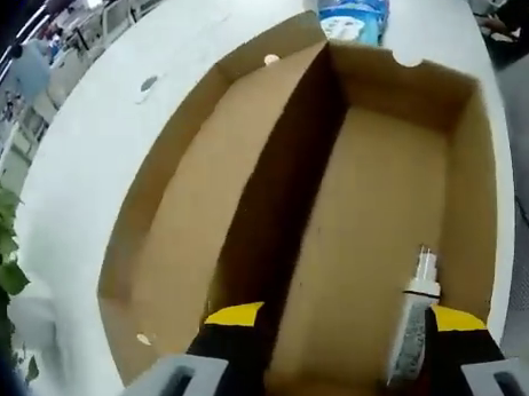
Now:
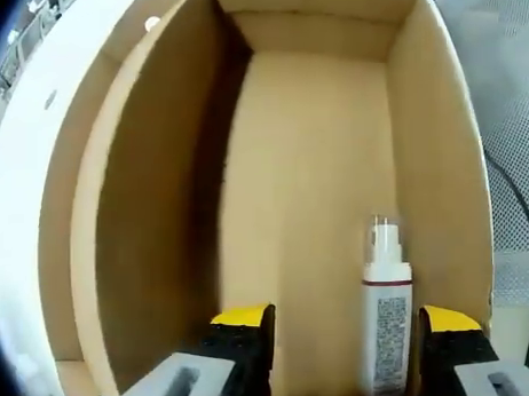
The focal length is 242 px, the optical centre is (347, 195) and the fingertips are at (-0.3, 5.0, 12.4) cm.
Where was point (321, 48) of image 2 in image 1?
[402, 113]
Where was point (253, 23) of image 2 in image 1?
[354, 83]
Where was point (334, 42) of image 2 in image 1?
[412, 110]
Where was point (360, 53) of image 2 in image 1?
[429, 121]
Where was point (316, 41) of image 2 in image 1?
[399, 107]
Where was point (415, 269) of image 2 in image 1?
[443, 289]
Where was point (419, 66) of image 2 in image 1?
[471, 143]
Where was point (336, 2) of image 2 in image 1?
[418, 82]
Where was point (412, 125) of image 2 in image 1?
[460, 184]
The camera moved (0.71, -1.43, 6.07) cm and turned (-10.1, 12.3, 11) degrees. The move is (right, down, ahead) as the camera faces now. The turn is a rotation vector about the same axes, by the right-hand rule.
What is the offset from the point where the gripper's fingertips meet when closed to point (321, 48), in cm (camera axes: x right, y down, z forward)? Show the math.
In image 1: (402, 113)
Lens distortion: too large to triangulate
Depth: about 18.3 cm
Right of the camera: about -2.3 cm
Down from the camera: about -12.9 cm
Offset = (right, down, depth) - fingertips = (-2.3, -12.9, 18.3) - (-0.3, 5.0, 12.4) = (-2.0, -17.9, 5.9) cm
Between the fingers? no
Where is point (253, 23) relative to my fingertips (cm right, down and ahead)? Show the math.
In image 1: (354, 83)
Lens distortion: too large to triangulate
Depth: about 14.6 cm
Right of the camera: about -7.5 cm
Down from the camera: about -13.8 cm
Offset = (right, down, depth) - fingertips = (-7.5, -13.8, 14.6) - (-0.3, 5.0, 12.4) = (-7.2, -18.8, 2.2) cm
Between the fingers? no
